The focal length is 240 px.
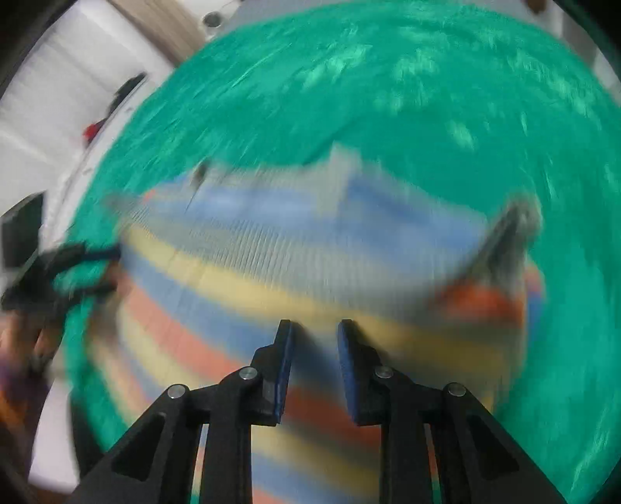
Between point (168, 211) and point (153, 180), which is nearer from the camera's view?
point (168, 211)

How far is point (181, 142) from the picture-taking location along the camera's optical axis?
0.838 feet

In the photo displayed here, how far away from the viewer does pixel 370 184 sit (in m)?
0.138

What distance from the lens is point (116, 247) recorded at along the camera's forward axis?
228 mm

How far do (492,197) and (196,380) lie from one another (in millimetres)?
220

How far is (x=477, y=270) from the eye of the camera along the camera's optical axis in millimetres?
102

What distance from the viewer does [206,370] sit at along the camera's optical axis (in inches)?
5.30

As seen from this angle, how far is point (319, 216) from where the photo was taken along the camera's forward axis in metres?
0.143

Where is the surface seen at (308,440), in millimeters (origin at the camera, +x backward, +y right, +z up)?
(-103, -3, -93)

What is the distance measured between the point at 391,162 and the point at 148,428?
7.03 inches

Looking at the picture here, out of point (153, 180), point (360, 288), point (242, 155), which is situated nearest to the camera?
point (360, 288)

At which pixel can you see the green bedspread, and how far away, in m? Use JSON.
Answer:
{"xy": [427, 97], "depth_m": 0.146}

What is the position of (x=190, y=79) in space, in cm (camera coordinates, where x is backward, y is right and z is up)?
(-40.9, -31.2, 46.8)

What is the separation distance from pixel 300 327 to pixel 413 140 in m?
0.141

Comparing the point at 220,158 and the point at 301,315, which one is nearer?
the point at 301,315

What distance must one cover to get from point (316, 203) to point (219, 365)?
4.68 inches

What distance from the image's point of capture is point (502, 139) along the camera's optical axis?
4.46 inches

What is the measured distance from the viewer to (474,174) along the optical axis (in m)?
0.116
